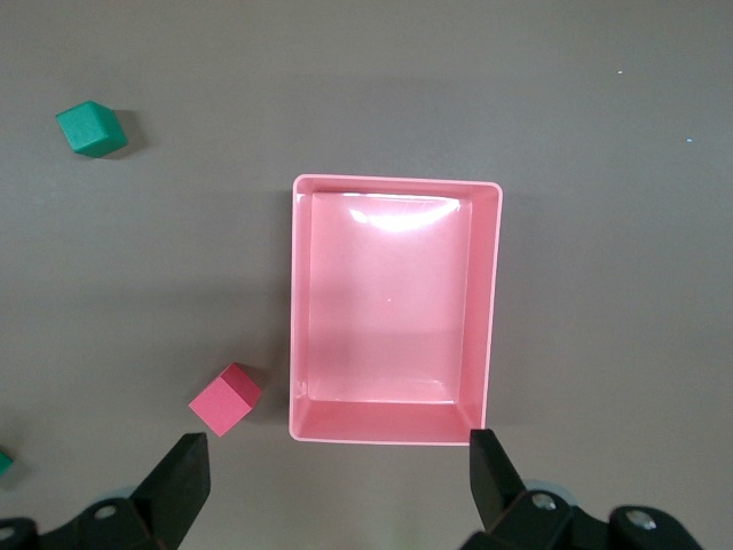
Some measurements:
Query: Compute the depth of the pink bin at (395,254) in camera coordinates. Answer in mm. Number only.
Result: 612
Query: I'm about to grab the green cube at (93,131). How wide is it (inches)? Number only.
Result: 2.5
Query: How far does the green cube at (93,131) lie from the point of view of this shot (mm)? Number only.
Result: 538
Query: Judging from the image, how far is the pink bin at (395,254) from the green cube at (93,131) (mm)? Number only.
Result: 410
